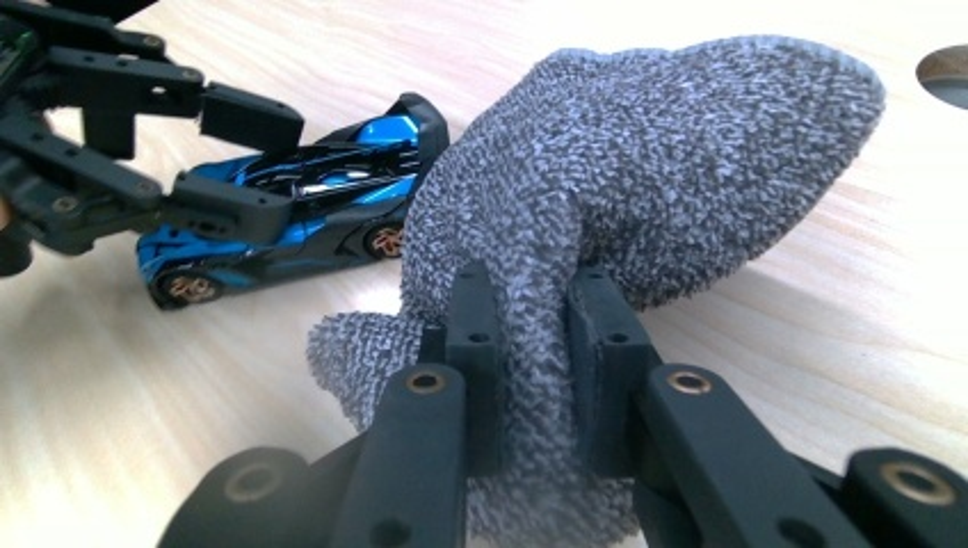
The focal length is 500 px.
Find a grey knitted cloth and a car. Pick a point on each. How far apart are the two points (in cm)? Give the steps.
Grey knitted cloth: pixel (649, 158), depth: about 9.7 cm
Car: pixel (350, 176), depth: about 20.5 cm
Gap across the image: about 8.9 cm
Depth gap = 20.5 - 9.7 = 10.8 cm
Straight-line distance = sqrt(gap across the image^2 + depth gap^2) = sqrt(8.9^2 + 10.8^2) = 14.0 cm
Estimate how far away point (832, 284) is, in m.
0.172
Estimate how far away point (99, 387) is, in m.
0.202
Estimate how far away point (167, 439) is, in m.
0.183
